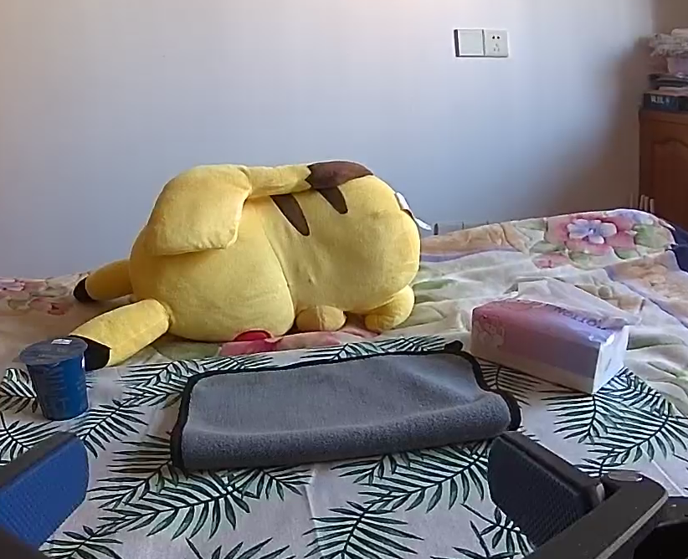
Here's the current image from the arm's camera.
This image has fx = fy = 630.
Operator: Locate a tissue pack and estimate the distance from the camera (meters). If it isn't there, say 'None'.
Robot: column 551, row 342, 0.597 m
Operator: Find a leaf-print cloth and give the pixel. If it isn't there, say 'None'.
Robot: column 252, row 541
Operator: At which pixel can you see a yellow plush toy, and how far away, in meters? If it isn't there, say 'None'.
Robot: column 277, row 249, 0.790 m
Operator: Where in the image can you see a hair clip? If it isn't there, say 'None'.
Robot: None
